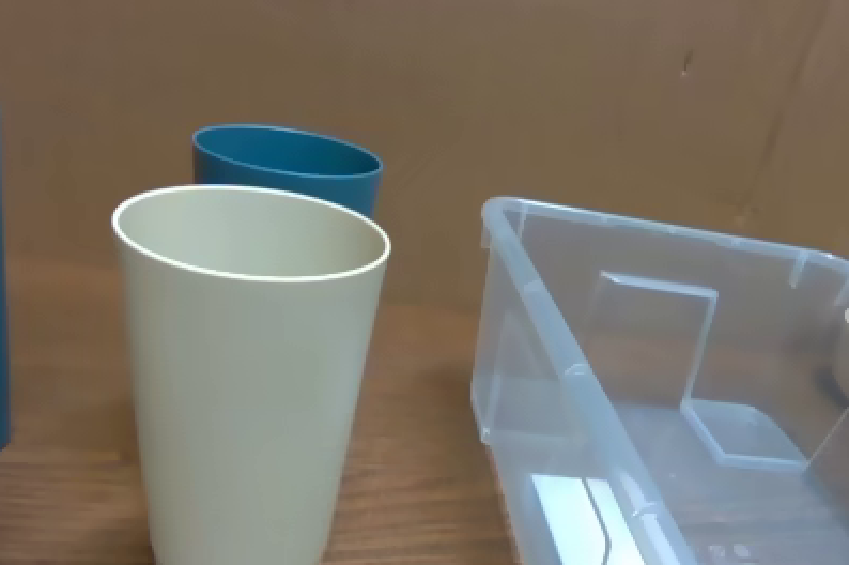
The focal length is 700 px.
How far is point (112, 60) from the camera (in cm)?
49.4
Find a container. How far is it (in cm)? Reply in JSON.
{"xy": [715, 491], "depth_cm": 44.6}
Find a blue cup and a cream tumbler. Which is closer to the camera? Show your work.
Blue cup: at (296, 148), depth ≈ 35.5 cm
Cream tumbler: at (234, 424), depth ≈ 22.3 cm
Comparison: 22.3 < 35.5
Closer: cream tumbler
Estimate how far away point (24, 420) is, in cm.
38.1
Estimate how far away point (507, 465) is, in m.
0.392
